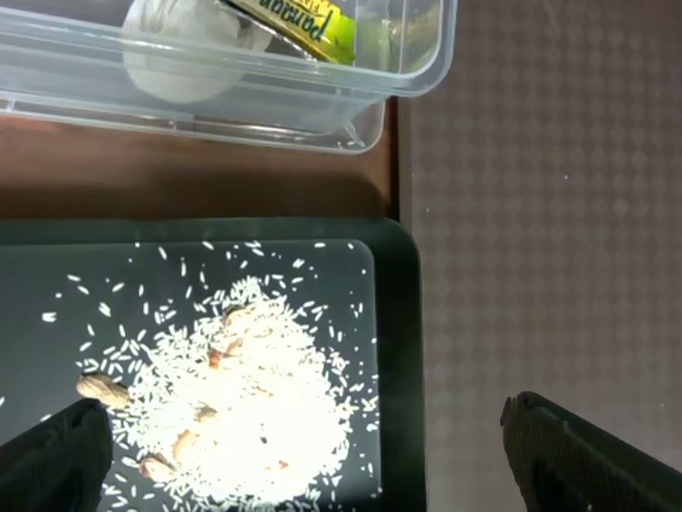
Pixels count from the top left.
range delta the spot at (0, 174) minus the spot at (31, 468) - 6.3 inches
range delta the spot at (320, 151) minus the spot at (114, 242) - 1.5 inches
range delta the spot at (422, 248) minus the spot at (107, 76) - 3.6 inches
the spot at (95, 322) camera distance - 9.3 inches
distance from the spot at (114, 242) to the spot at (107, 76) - 3.3 inches
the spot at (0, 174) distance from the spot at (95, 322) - 3.6 inches
